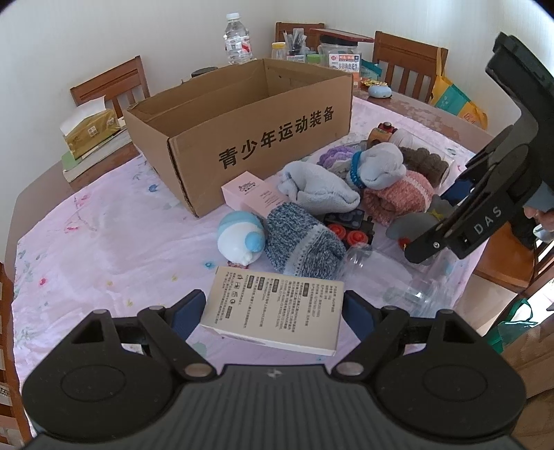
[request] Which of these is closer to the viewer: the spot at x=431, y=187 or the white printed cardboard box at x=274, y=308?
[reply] the white printed cardboard box at x=274, y=308
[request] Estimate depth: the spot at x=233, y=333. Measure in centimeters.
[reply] 12.6 cm
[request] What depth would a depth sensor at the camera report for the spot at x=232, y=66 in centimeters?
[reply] 40.5 cm
